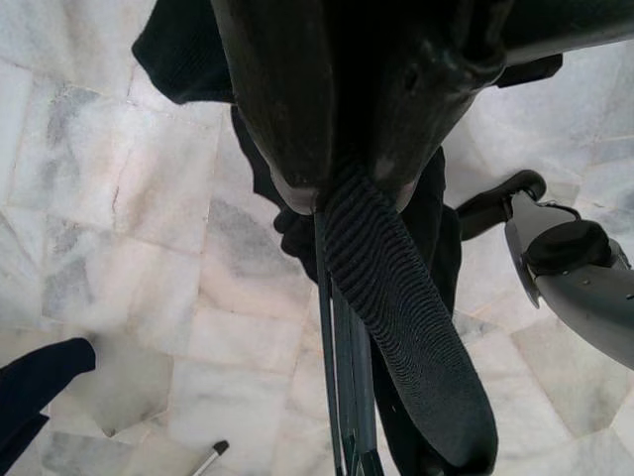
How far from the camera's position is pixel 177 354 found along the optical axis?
951 millimetres

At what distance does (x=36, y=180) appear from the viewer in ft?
2.77

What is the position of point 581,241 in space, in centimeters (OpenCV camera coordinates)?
(27.6, -0.5, 40.8)

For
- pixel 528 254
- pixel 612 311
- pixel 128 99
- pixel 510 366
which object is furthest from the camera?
pixel 510 366

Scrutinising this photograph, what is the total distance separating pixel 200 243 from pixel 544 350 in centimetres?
79.5

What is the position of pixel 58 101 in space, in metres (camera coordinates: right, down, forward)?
(-0.518, -0.290, 0.785)

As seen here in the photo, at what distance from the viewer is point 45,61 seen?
0.76 meters

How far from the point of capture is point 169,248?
2.839 ft

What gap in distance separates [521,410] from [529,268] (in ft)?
2.11

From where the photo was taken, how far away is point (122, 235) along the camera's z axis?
86.6 cm

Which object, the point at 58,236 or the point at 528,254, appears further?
the point at 58,236

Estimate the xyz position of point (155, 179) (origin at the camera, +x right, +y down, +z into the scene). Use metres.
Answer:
(-0.337, -0.137, 0.819)

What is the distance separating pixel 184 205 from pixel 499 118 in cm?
63.9

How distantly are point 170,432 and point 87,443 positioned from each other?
0.805 feet

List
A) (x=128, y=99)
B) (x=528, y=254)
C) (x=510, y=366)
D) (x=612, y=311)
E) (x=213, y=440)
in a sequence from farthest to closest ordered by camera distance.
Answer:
(x=213, y=440) > (x=510, y=366) > (x=128, y=99) > (x=528, y=254) > (x=612, y=311)

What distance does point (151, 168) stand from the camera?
81.2cm

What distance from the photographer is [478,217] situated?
0.74 metres

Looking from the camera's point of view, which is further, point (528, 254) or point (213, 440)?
point (213, 440)

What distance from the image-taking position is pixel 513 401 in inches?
36.43

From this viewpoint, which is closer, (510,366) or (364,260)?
(364,260)

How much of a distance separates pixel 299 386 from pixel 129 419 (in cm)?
46.9

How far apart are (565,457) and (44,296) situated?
133.7 centimetres

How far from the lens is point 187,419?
39.96 inches
